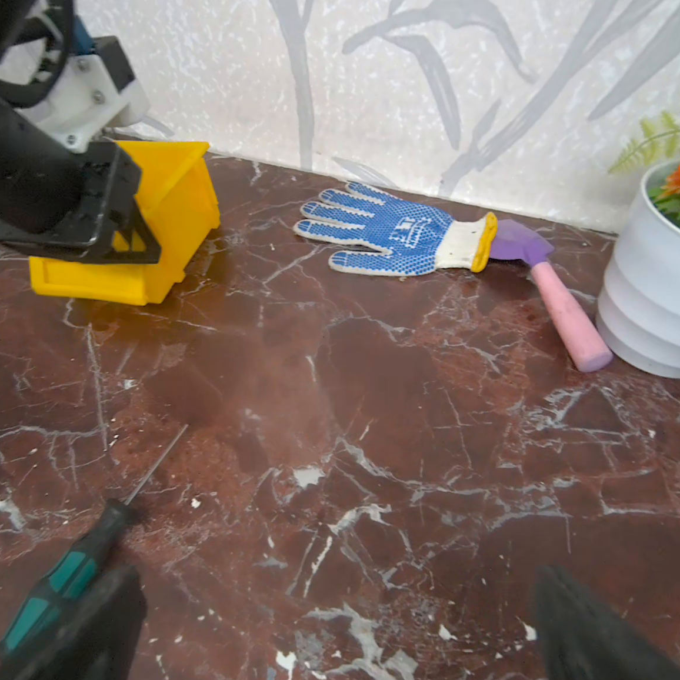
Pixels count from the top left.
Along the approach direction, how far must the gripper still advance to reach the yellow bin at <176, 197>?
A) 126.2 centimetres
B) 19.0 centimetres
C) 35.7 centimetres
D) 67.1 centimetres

C

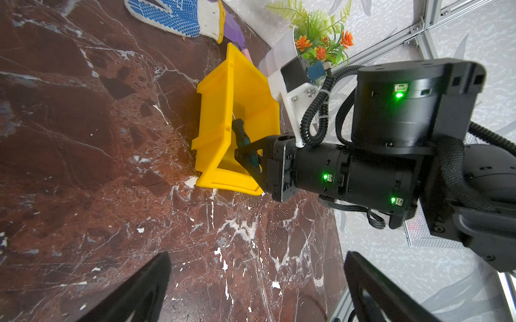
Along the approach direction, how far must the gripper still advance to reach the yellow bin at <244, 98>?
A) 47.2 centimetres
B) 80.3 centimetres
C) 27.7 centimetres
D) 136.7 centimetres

C

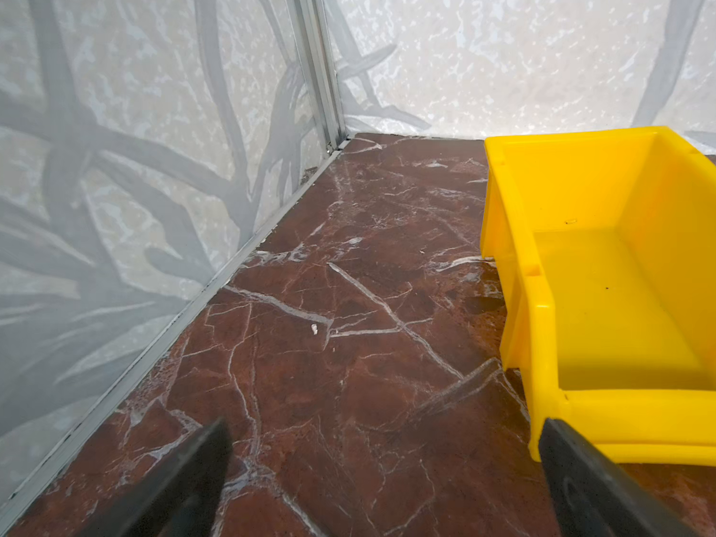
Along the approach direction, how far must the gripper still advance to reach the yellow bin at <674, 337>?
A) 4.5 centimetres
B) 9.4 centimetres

B

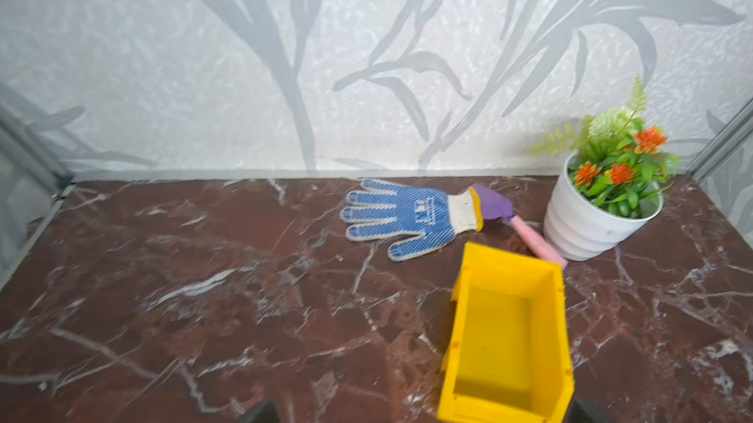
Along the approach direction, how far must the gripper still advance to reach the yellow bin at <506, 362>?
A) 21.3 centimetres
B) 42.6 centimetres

A

